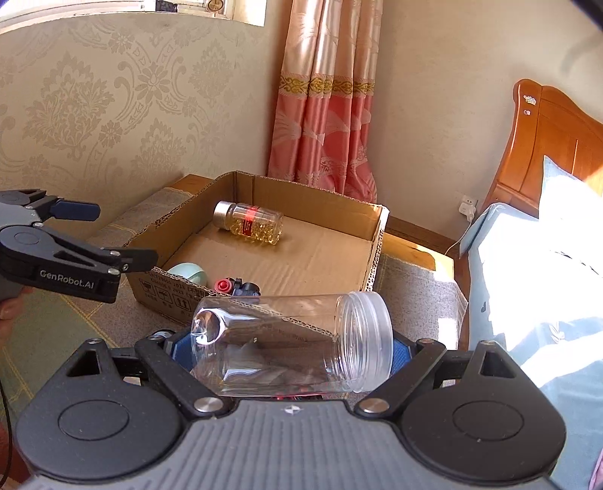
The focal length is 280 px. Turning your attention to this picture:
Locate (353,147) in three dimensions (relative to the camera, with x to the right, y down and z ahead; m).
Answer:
(0.253, -0.451, 1.060)

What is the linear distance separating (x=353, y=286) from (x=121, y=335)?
0.945ft

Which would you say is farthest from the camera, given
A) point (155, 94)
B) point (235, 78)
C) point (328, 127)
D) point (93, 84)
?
point (328, 127)

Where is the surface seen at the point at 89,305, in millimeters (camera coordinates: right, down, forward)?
(-261, 60, 292)

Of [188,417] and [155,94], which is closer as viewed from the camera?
[188,417]

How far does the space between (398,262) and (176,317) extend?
0.325m

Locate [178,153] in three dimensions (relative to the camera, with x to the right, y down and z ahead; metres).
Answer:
(-0.244, -0.226, 0.540)

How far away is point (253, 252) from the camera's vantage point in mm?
378

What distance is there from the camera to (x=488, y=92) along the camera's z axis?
882mm

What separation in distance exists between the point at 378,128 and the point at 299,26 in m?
0.728

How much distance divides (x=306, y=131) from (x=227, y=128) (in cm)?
28.5

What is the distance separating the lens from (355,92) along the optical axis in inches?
35.83

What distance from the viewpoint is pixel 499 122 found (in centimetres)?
93.5

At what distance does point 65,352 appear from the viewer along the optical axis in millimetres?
235

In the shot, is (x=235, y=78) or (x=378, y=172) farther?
(x=378, y=172)

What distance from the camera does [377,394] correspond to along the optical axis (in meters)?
0.061

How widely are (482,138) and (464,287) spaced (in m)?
0.721

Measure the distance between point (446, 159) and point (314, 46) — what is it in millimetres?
879

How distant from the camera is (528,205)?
906 millimetres

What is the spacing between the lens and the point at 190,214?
1.206 feet

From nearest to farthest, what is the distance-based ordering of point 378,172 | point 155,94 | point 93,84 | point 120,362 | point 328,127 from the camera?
point 120,362 < point 93,84 < point 155,94 < point 328,127 < point 378,172

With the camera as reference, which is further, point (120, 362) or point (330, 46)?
point (330, 46)

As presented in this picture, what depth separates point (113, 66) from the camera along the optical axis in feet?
0.961
